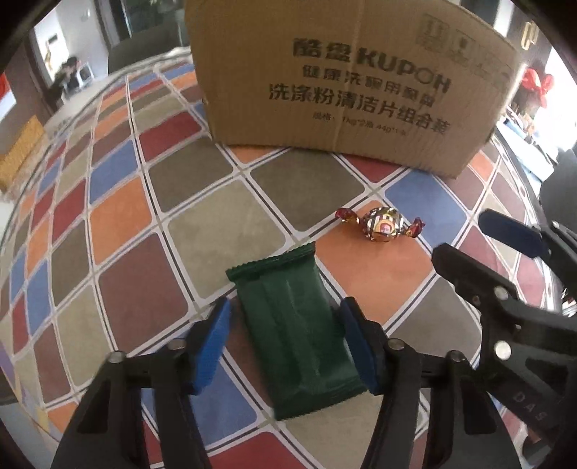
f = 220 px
> In terms of depth, which comes first from the camera: the point at (156, 226) or the point at (290, 395)? Format: JSON
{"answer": "point at (290, 395)"}
> Is the point at (268, 184) in excess of 7 centimeters from the lens? Format: JSON
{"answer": true}
> what depth is the point at (417, 292) at
Measure in centimetres. Round it. Format: JSON
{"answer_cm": 12}
> Please report the distance between the lens and the point at (164, 160). Measure in centimetres. Round it. Format: JSON
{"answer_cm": 17}
> Distance from camera: which is greater, the point at (335, 98) or the point at (471, 215)? Format: JSON
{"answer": "point at (471, 215)"}
